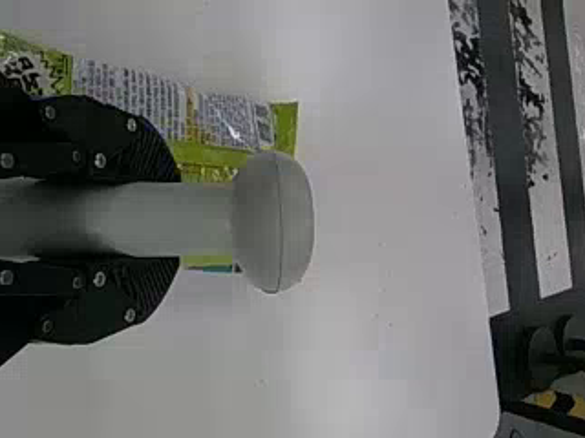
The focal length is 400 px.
Need depth of the green bag at pixel x=225, y=117 from the camera.
306 mm
The spot at x=584, y=274 is how far from the green bag at pixel x=225, y=117?
2895 mm
am i right that the spot at x=326, y=223 is further from camera than the spot at x=574, y=39
No
Looking at this photo, would you say the spot at x=584, y=274 is nearer to the camera than the spot at x=295, y=380?
No
